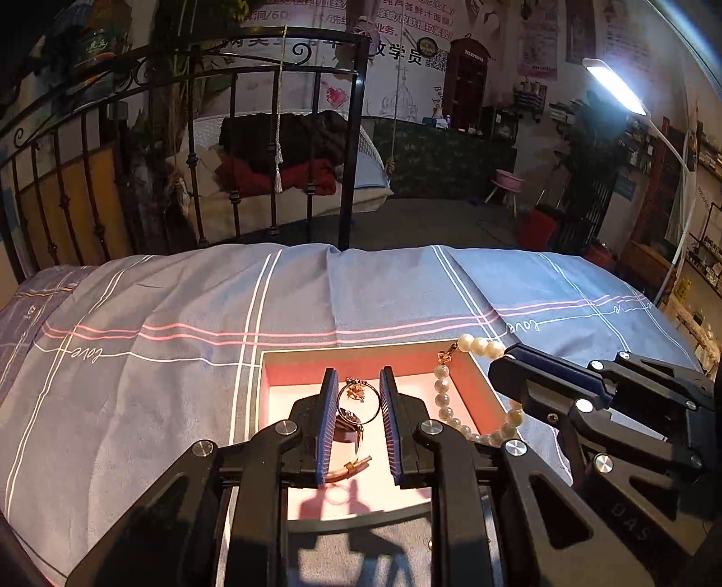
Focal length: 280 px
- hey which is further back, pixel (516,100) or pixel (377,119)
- Pixel (516,100).
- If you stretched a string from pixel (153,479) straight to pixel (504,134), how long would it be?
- 11.9 feet.
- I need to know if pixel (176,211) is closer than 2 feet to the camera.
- No.
